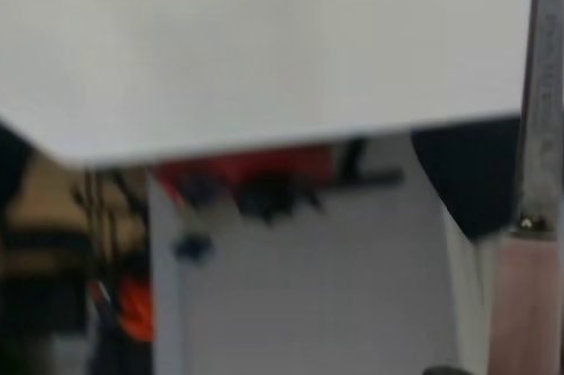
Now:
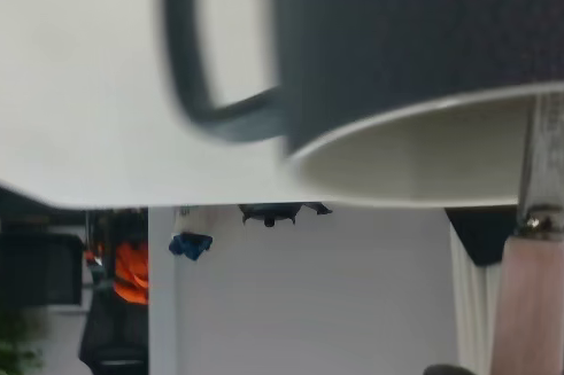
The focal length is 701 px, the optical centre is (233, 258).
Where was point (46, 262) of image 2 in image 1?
[50, 291]
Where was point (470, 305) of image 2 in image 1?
[466, 290]
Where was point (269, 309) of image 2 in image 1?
[270, 305]
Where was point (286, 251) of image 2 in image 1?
[285, 249]
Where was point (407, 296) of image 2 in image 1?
[405, 287]
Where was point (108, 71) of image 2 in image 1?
out of view
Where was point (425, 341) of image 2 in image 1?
[425, 330]
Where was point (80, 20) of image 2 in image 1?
out of view
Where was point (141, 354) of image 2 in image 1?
out of view
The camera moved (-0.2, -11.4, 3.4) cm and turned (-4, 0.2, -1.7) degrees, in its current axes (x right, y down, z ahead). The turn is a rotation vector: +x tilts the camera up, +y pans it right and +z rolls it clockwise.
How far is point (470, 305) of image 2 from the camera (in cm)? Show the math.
Match in image 1: (466, 290)
Lens distortion: small
Without the rotation = (466, 290) rotated by (4, -0.2, 1.7) degrees = (463, 248)
Disparity in y = 248 − 305 = -57 px
Pixels from centre = 248 − 258 = -10 px
Depth = (focal length × move down − pixels from centre × move ahead) / disparity = (701 × (-11.4) − (-10) × 3.4) / (-57) = (-7991.4 − (-34)) / (-57) = -7957.4 / (-57) = 139.6 cm
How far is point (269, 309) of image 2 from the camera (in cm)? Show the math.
Match in image 1: (270, 305)
Lens distortion: small
Without the rotation = (270, 305) rotated by (4, -0.2, 1.7) degrees = (267, 257)
Disparity in y = 257 − 309 = -52 px
Pixels from centre = 257 − 258 = -1 px
Depth = (focal length × move down − pixels from centre × move ahead) / disparity = (701 × (-11.4) − (-1) × 3.4) / (-52) = (-7991.4 − (-3.4)) / (-52) = -7988 / (-52) = 153.6 cm
